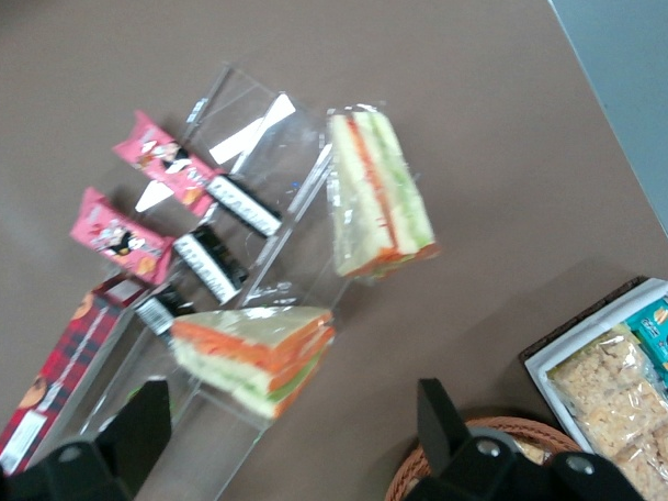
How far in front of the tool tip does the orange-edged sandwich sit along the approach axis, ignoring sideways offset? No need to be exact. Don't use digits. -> fifteen centimetres
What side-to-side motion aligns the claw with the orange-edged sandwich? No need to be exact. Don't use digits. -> left four centimetres
